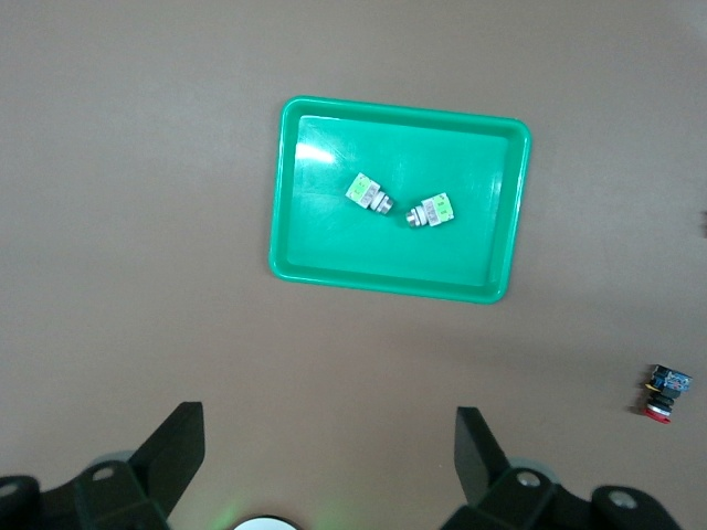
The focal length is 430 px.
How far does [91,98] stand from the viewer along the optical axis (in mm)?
600

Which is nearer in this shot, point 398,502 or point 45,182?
point 45,182

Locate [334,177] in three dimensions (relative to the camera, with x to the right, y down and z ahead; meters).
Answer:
(-0.032, -0.131, 0.607)

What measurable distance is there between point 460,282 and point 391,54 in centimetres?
33.0

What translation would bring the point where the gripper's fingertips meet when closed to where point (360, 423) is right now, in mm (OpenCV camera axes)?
(16, 178, 503)

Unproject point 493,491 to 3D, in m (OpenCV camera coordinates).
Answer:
(0.033, 0.054, 0.103)

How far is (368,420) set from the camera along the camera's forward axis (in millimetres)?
666

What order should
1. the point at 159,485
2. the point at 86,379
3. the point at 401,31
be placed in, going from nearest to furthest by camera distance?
the point at 159,485, the point at 401,31, the point at 86,379

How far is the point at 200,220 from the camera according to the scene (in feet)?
2.046

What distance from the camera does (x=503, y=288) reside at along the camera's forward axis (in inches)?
23.62

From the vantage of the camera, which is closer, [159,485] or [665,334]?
[159,485]

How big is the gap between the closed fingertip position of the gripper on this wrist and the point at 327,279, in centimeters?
45.0

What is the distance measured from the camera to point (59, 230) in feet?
2.072

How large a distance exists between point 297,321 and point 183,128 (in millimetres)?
322

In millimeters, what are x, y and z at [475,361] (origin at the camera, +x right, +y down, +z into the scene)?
(179, 139, 645)

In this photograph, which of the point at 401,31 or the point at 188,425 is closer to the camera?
the point at 188,425

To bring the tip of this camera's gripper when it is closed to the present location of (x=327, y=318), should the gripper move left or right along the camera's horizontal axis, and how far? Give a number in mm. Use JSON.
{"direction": "left", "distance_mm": 34}

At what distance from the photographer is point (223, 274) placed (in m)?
0.636

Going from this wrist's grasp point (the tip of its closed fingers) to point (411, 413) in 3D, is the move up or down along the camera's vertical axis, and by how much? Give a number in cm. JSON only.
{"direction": "down", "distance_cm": 16.1}

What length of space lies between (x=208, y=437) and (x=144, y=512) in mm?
665

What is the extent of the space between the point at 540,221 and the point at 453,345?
0.719 feet

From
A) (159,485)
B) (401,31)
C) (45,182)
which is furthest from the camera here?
(45,182)

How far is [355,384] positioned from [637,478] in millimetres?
471

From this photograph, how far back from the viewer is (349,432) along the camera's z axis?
2.199 ft

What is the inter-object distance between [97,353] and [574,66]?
2.665 feet

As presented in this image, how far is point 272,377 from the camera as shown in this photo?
25.95 inches

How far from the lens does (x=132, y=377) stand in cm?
66.7
